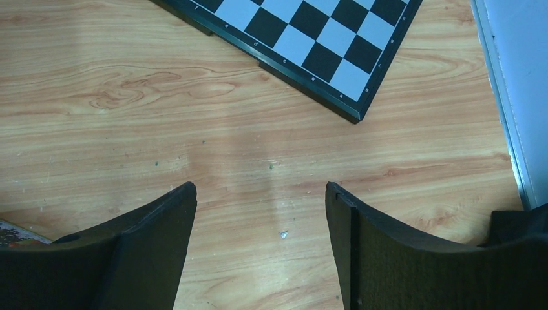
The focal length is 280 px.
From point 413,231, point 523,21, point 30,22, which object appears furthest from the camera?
point 523,21

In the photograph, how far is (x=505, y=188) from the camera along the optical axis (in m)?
0.300

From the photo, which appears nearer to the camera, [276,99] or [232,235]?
[232,235]

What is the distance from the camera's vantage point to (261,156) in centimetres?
26.4

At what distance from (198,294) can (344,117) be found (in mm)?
212

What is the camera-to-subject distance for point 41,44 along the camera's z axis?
24.8cm

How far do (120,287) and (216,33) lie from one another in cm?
24.0

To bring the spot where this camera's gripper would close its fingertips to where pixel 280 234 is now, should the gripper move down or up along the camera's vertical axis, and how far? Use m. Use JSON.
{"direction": "down", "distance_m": 0.055}

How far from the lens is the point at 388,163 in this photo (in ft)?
0.929

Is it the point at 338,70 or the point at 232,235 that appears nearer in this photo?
the point at 232,235

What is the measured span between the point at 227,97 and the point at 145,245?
7.78 inches

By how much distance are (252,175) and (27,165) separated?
0.191 metres

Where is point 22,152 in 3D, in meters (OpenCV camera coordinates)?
(-0.210, -0.001, 0.233)

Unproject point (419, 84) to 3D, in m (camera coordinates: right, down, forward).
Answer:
(0.163, -0.076, 0.303)

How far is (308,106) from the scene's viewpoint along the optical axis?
0.279 m

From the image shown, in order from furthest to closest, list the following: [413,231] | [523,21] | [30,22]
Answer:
[523,21], [30,22], [413,231]

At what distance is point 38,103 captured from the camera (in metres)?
0.240

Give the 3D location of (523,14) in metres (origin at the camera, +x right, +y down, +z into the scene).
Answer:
(0.311, -0.172, 0.341)

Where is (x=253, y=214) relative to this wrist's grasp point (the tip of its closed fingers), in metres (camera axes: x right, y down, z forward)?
(-0.010, 0.036, 0.106)

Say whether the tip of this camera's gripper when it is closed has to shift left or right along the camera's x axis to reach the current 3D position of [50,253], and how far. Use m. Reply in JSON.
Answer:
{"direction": "left", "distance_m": 0.035}

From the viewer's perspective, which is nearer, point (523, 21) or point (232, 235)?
point (232, 235)

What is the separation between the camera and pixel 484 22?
0.340 metres

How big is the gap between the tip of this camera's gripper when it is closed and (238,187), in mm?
111

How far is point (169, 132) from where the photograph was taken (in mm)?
254

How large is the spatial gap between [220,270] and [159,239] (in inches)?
6.36

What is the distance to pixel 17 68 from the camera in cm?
24.2
